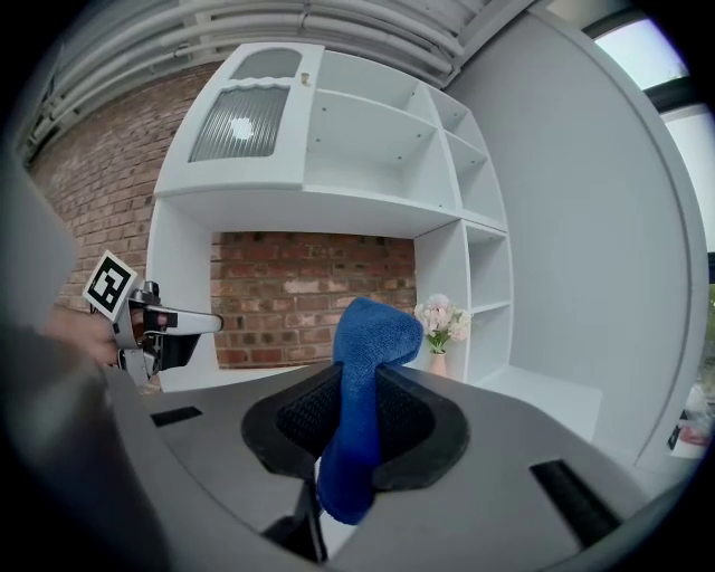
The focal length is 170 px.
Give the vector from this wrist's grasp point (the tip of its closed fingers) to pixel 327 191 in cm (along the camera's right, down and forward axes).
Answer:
(-5.1, -22.3, 19.0)

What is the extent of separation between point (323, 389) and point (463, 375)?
50.8 cm

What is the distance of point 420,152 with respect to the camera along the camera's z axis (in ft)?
1.647

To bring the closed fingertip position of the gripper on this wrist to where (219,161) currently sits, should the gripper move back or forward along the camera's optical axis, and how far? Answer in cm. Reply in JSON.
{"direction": "forward", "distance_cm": 10.9}

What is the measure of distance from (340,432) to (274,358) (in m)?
0.557

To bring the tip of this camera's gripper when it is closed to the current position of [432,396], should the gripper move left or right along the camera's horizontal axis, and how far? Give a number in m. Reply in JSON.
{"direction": "right", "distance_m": 0.039}

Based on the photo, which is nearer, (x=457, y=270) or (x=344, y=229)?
(x=457, y=270)

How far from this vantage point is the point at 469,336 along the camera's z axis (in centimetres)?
40.9

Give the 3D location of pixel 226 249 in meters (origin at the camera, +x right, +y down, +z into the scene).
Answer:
(-0.455, -0.108, 0.492)

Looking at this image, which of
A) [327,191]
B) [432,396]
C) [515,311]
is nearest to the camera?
[432,396]

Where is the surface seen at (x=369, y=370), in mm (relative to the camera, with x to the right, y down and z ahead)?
(6, 53, 94)

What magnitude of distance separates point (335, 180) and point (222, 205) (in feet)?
1.275

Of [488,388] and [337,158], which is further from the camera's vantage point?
[337,158]

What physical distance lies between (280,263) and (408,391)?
578 millimetres

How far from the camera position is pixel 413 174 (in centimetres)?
55.2

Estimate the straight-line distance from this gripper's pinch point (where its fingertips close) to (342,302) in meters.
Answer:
0.516

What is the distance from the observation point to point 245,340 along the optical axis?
1.649 feet

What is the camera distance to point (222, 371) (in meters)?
0.405

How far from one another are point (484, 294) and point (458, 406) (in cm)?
71.8

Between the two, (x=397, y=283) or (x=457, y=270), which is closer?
(x=457, y=270)

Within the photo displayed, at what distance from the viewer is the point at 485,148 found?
0.502 metres

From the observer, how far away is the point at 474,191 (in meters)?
0.585

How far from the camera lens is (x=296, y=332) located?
1.842 feet

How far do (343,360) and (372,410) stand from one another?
0.036m

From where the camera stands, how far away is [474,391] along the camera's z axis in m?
0.059

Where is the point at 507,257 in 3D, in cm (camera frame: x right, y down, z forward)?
(54.5, -8.7, 49.9)

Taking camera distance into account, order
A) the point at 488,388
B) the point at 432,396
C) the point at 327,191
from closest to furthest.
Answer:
the point at 432,396 → the point at 327,191 → the point at 488,388
